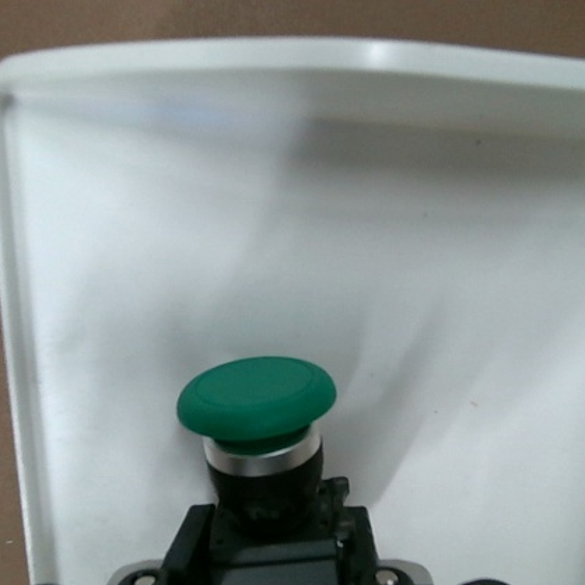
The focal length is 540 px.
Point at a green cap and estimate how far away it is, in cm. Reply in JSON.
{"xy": [252, 405], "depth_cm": 12.7}
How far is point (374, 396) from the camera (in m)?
0.206
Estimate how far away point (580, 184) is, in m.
0.179
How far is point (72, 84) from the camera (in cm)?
15.4
